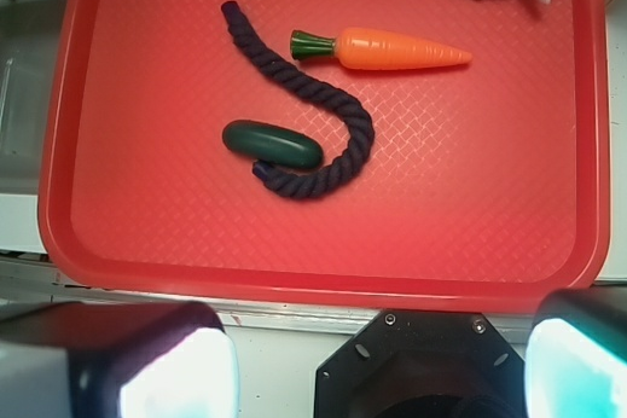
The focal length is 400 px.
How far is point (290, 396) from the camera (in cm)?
28.1
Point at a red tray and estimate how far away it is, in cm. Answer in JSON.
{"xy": [508, 225], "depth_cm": 28.2}
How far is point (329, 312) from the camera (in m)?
0.283
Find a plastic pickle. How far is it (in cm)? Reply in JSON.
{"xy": [272, 145], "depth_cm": 27.5}
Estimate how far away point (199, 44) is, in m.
0.302
